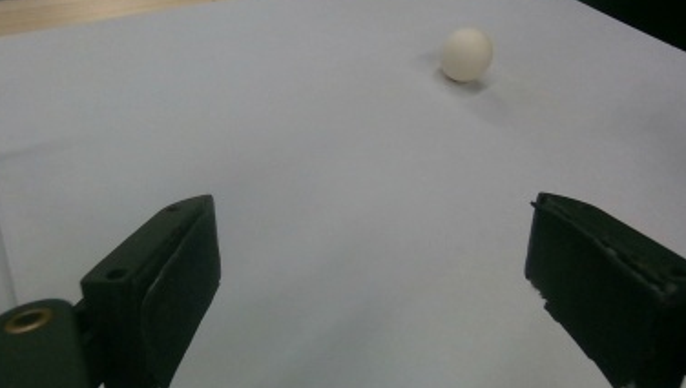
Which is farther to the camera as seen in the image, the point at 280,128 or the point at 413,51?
the point at 413,51

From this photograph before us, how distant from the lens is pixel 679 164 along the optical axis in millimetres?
294

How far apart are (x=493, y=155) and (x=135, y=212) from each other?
21.9 centimetres

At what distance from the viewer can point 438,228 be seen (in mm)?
219

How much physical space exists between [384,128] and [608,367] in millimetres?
216

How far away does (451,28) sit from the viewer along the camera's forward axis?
1.251 ft

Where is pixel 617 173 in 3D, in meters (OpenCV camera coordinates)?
(0.189, -0.014, 0.275)

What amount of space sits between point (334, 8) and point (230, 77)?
14.9 cm

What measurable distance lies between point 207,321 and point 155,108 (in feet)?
0.481

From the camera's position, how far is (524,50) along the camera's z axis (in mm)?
375

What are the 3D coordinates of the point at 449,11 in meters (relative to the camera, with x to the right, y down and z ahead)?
(0.109, -0.187, 0.406)

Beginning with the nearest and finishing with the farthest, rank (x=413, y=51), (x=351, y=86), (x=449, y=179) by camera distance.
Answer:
(x=449, y=179), (x=351, y=86), (x=413, y=51)

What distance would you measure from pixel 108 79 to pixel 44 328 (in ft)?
0.793

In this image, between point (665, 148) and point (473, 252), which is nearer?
point (473, 252)

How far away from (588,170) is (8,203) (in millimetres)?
341

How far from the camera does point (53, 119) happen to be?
0.737 ft

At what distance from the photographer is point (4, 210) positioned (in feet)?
0.600

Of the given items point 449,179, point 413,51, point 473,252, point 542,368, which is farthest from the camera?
point 413,51

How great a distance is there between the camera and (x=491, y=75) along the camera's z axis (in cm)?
33.5

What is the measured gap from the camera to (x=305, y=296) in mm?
181

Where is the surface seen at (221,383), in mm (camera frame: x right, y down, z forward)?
(-47, 73, 151)

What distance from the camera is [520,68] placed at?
351 mm
